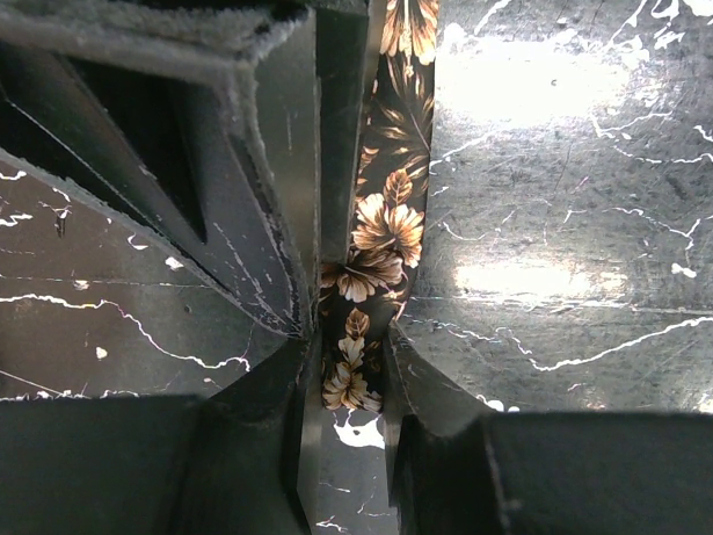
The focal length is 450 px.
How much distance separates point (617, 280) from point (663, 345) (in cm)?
3.1

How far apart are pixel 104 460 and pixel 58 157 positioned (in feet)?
0.22

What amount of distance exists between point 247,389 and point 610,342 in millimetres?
127

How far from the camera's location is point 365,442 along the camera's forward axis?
0.563 ft

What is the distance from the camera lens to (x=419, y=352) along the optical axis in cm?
15.8

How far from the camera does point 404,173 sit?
136 millimetres

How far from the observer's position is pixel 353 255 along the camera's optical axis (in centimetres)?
14.0

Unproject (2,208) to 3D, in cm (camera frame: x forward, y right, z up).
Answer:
(14.9, -11.7, 2.0)

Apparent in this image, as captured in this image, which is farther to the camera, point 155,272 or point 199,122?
point 155,272

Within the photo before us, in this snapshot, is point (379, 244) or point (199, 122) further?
point (379, 244)

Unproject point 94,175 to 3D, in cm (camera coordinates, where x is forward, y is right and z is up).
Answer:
(8.5, -4.9, 1.7)

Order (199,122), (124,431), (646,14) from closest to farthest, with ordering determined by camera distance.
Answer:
1. (124,431)
2. (199,122)
3. (646,14)

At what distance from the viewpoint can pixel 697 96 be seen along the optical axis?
12.7 cm

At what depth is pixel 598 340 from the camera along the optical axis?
6.01 inches

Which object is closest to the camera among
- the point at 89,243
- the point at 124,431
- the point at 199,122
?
the point at 124,431

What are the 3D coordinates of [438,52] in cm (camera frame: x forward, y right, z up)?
(12.7, 2.3, 6.1)

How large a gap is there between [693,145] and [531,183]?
4.8cm

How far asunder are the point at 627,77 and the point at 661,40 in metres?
0.01

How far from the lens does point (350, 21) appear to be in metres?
0.08

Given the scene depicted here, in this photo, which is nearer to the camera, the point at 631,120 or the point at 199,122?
the point at 199,122

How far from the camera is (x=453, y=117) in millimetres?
132

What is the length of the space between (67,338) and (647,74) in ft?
0.68

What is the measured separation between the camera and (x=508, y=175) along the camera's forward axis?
0.14 m
